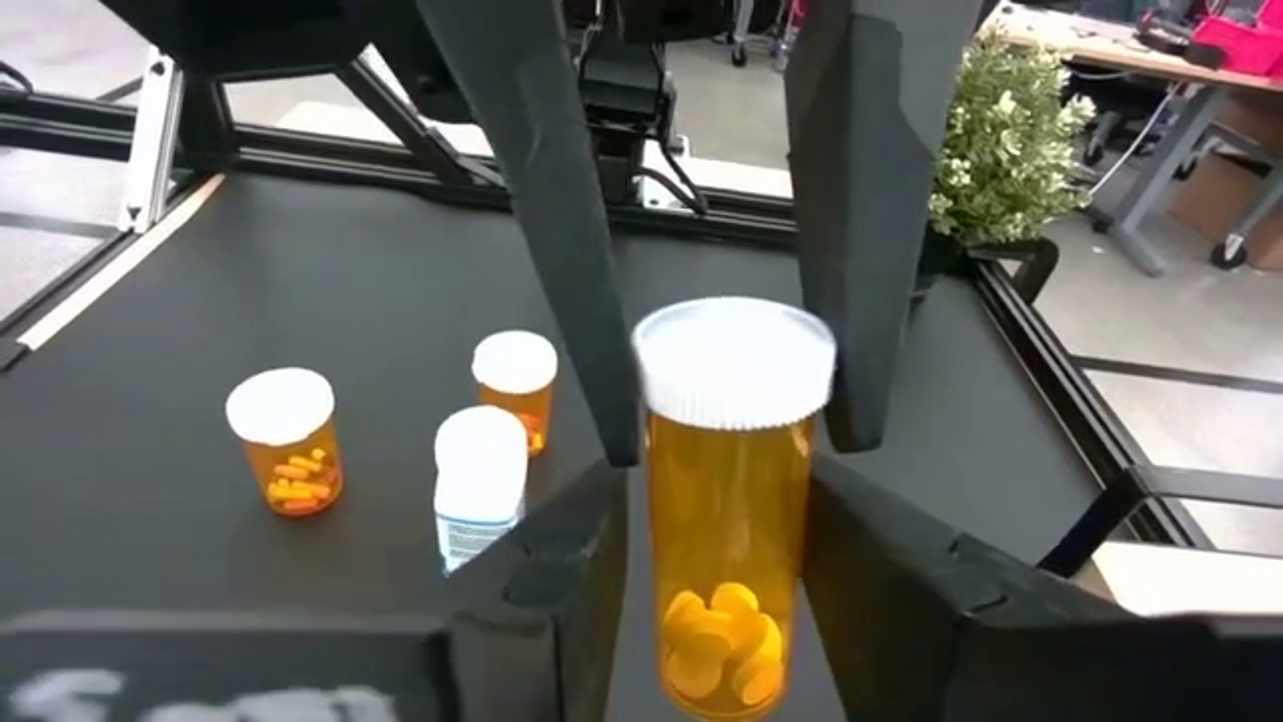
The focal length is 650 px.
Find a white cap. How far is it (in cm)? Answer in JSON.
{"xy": [736, 353], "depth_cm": 8.2}
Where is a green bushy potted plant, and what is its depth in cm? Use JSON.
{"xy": [1005, 159], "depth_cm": 44.7}
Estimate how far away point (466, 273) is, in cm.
51.8
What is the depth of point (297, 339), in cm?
43.4
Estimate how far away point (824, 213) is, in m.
0.09
